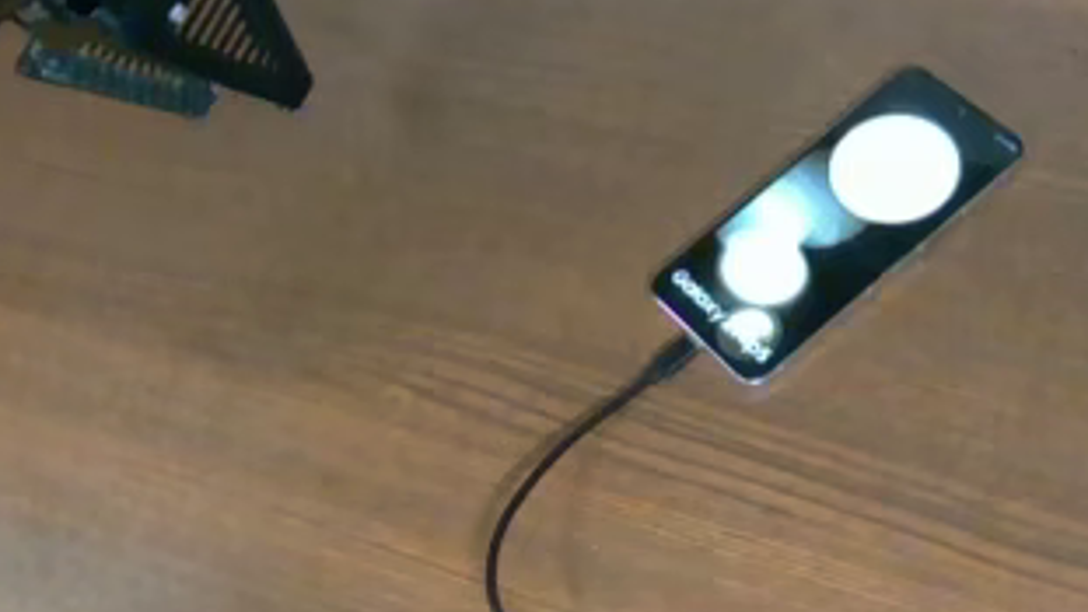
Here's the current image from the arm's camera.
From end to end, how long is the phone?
16.7 cm
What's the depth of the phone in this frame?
50.3 cm
